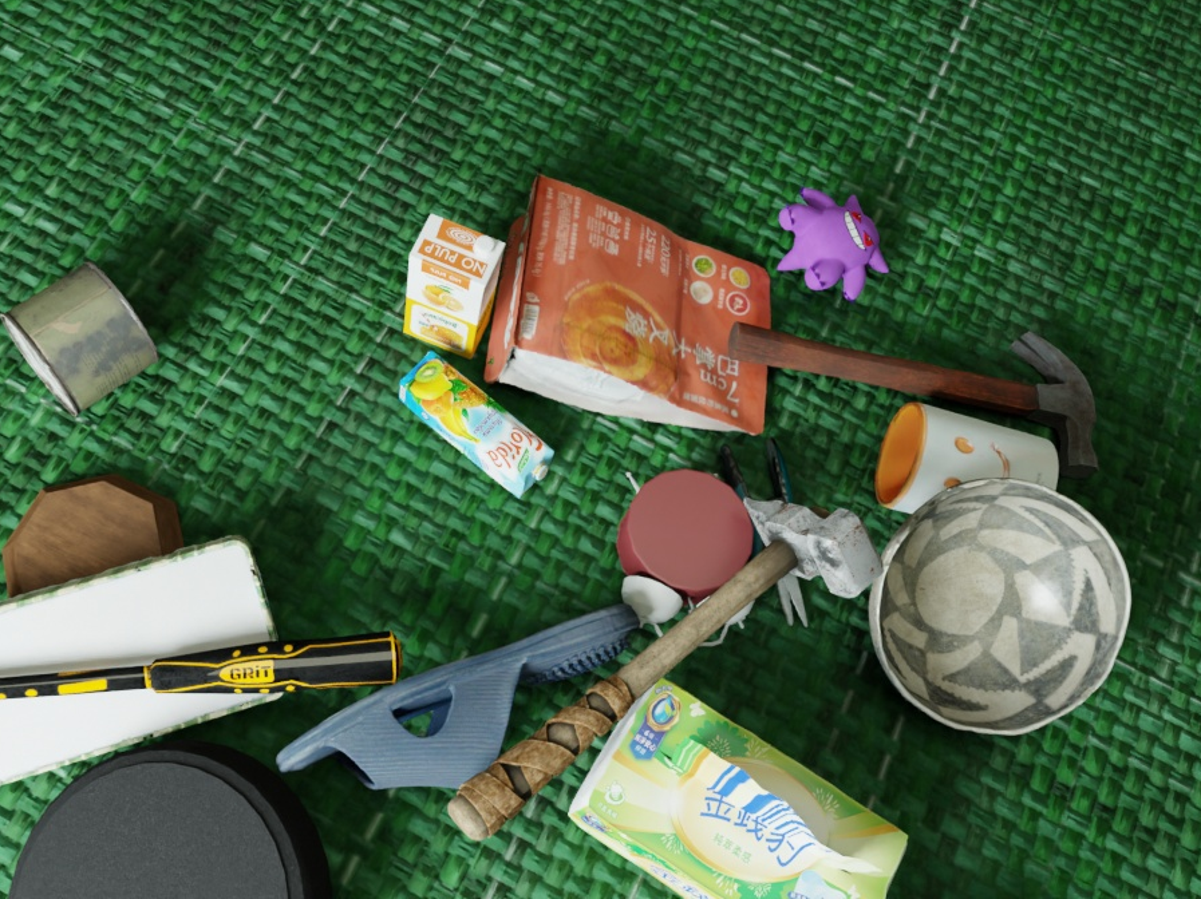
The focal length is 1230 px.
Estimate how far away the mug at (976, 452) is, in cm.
92.3
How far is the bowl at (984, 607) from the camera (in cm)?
87.5
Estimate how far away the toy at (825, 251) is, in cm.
101.2
